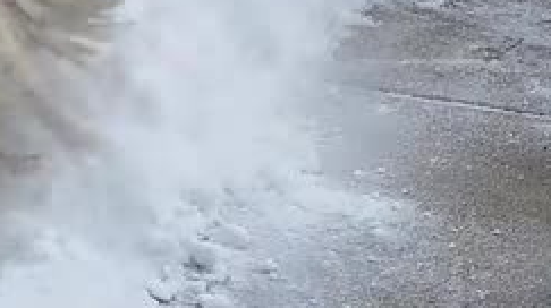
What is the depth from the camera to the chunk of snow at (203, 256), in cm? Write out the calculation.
Opposite edges: (187, 256), (219, 256)
Physical size across the view: about 5.9 cm
Apparent size = 219 - 187 = 32 px
Focal length: about 1610 px
Depth = focal length * physical size / apparent size = 1610 * 5.9 / 32 = 296.8 cm
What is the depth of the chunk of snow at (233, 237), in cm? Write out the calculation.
Opposite edges: (212, 229), (250, 242)
Physical size across the view: about 7.7 cm
Apparent size = sqrt((250 - 212)^2 + (242 - 229)^2) = 40 px
Depth = focal length * physical size / apparent size = 1610 * 7.7 / 40 = 309.9 cm
